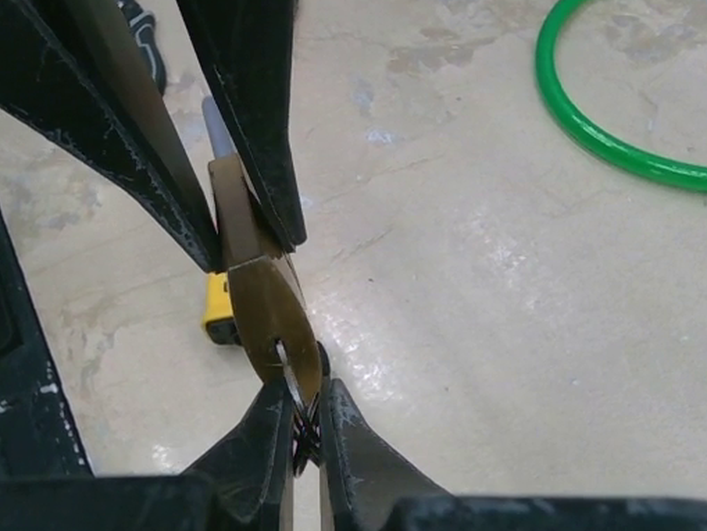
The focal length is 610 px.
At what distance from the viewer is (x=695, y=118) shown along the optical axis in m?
0.365

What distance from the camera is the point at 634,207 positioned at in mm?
343

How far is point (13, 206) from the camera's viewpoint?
1.388 feet

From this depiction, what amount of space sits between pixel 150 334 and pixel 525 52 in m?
0.303

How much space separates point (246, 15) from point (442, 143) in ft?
1.007

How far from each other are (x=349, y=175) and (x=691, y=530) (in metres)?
0.361

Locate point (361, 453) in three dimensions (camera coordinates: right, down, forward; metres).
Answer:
(0.001, 0.029, 0.092)

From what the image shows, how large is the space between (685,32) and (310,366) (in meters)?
0.376

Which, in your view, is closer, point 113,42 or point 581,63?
point 113,42

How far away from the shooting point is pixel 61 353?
357 mm

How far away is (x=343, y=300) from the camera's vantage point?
13.55 inches

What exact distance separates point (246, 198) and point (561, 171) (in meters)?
0.270

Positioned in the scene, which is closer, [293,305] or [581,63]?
[293,305]

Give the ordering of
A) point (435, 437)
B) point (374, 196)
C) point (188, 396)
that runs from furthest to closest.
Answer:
point (374, 196)
point (188, 396)
point (435, 437)

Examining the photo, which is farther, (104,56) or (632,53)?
(632,53)

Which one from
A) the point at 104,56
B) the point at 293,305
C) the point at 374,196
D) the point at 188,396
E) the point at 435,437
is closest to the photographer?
the point at 104,56

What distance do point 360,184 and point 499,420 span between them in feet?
0.544

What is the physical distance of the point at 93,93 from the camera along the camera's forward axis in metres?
0.092

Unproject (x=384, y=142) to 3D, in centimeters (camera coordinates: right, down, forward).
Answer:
(1.9, -7.9, 39.5)

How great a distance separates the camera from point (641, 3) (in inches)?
16.36

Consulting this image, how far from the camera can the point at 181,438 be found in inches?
12.56

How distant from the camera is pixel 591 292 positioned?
1.061 feet

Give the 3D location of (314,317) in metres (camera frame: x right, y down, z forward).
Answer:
(-0.023, 0.030, 0.342)
